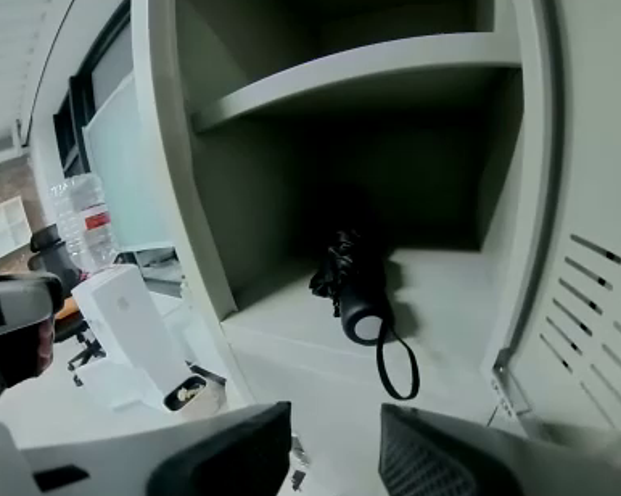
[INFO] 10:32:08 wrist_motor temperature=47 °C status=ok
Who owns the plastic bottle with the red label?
I can't tell who owns the bottle from this photo.

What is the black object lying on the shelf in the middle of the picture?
A folded umbrella

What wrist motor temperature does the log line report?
The log line reports a wrist motor temperature of 47 °C.

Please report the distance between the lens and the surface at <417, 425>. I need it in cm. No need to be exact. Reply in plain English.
The surface at <417, 425> has a depth from the camera of 6 centimeters.

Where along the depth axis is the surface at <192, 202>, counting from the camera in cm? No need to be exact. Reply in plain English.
The surface at <192, 202> lies at roughly 21 centimeters from the camera.

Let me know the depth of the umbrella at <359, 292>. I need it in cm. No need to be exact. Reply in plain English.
The umbrella at <359, 292> is at a depth of 18 centimeters.

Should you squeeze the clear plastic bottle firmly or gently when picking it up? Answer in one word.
Gently

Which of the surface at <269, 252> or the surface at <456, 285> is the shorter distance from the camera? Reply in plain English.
Checking the surface at <269, 252> against the surface at <456, 285>, the one with less depth is the surface at <456, 285>.

